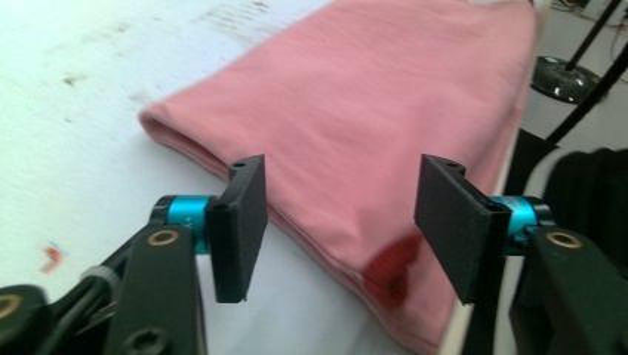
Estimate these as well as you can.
The camera sees the point at column 65, row 107 at a depth of 19.6 centimetres.
The camera sees the point at column 301, row 176 at a depth of 15.7 centimetres.
The camera sees the point at column 570, row 160 at a depth of 30.2 centimetres.
The camera sees the point at column 314, row 250 at a depth of 13.1 centimetres.
